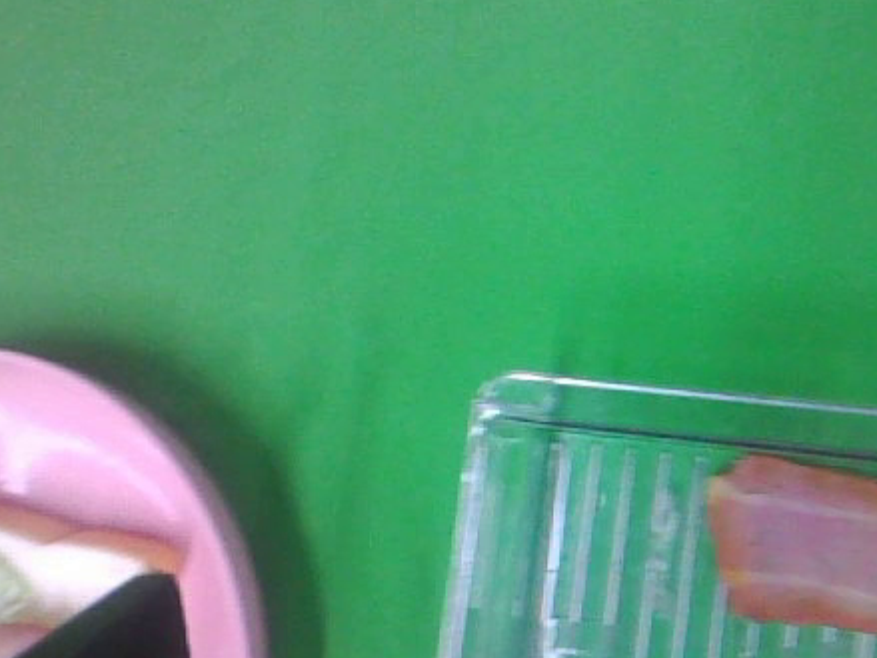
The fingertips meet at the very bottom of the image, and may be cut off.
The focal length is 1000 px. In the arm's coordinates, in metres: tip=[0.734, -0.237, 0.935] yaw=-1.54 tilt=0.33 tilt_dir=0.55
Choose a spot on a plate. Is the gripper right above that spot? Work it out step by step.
Plate: pixel (12, 425)
Spot straight below the gripper: (632, 420)
Error right in the image: about -0.215 m
Error up in the image: about -0.007 m
Image right, in the arm's axes = (cos(yaw), sin(yaw)) = (cos(-1.54), sin(-1.54)) = (0.031, -1.000)
Image up, in the arm's axes = (-sin(yaw), cos(yaw)) = (1.000, 0.031)
Move = error right * image right + error up * image up = -0.215 * (0.031, -1.000) + (-0.007) * (1.000, 0.031) = (-0.014, 0.215) m
Target = tip + move = (0.734, -0.237) + (-0.014, 0.215) = (0.720, -0.022) m
Length of the move = sqrt((-0.014)^2 + 0.215^2) = 0.215 m
Lined up (within 0.02 m)? 0.215 >= 0.02, so no
